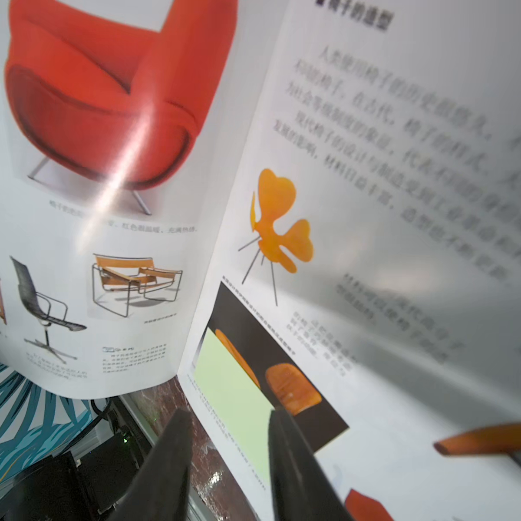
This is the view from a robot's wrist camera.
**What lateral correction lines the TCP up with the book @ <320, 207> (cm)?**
right: 3 centimeters

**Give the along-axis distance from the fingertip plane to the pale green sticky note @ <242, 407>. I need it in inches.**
2 inches

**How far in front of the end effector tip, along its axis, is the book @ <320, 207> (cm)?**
3 centimeters

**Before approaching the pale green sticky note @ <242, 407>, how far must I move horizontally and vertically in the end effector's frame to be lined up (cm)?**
right: 1 centimeter, down: 6 centimeters

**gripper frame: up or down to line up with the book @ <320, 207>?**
up

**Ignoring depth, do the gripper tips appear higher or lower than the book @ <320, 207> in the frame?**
lower

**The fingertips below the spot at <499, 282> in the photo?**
yes

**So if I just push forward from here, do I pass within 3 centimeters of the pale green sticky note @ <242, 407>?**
no

